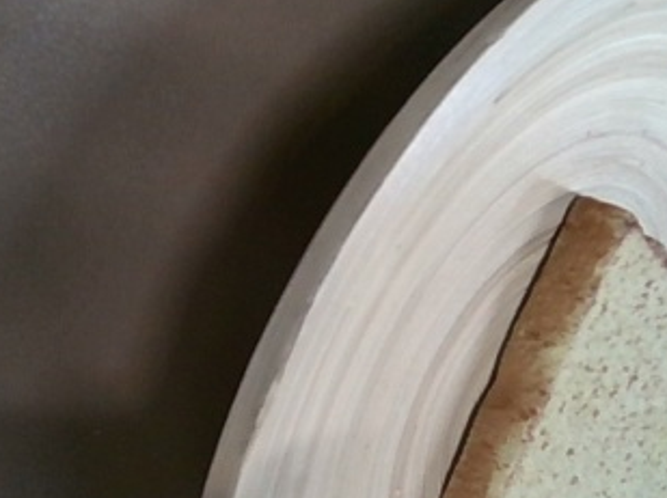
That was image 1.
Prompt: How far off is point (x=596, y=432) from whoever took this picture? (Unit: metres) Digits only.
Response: 0.270

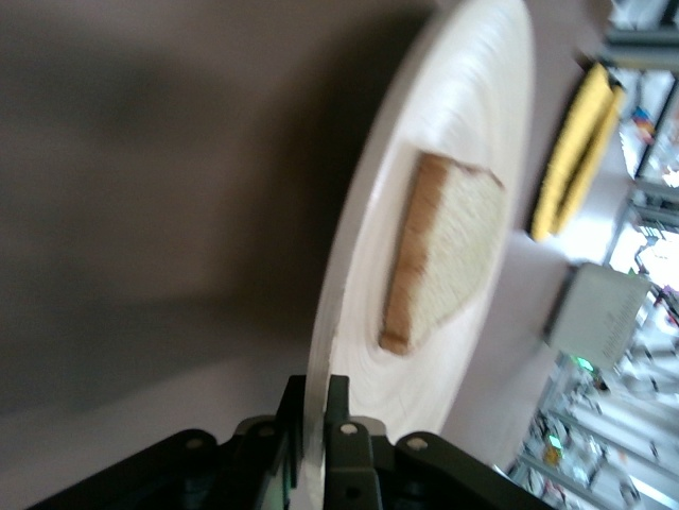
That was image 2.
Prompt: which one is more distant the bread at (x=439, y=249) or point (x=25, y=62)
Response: bread at (x=439, y=249)

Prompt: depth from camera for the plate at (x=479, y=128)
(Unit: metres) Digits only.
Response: 0.245

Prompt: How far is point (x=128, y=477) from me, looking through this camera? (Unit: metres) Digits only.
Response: 0.095

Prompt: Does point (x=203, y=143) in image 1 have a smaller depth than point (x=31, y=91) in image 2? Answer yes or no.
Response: No.

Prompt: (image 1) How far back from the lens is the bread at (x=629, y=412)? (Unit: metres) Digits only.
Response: 0.280

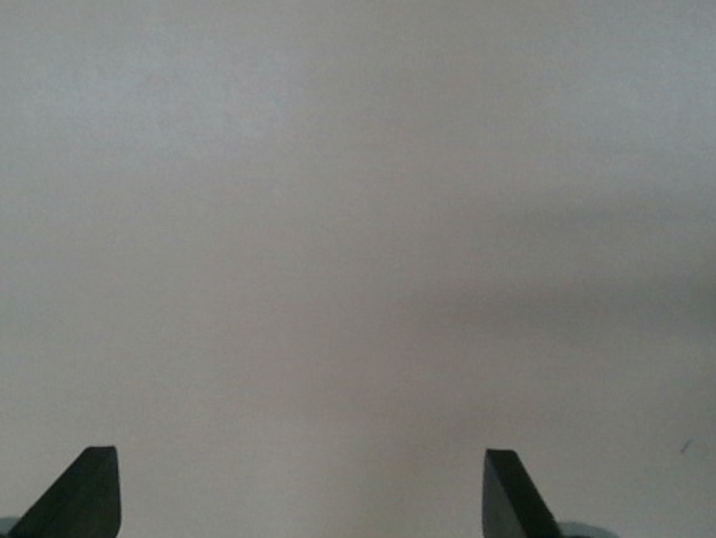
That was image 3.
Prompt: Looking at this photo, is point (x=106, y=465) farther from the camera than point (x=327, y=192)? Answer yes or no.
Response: No.

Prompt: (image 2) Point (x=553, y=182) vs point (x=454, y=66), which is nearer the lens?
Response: point (x=454, y=66)

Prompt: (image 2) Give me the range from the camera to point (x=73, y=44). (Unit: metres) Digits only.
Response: 0.116

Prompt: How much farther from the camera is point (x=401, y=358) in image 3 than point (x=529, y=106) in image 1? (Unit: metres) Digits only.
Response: 0.444

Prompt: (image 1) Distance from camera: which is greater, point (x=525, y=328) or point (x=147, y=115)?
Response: point (x=525, y=328)

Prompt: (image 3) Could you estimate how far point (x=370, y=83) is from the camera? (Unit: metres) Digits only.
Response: 0.588

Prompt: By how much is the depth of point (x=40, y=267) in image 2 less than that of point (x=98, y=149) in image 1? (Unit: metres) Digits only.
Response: 0.031

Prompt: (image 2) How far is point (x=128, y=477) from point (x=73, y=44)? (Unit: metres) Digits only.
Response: 0.118

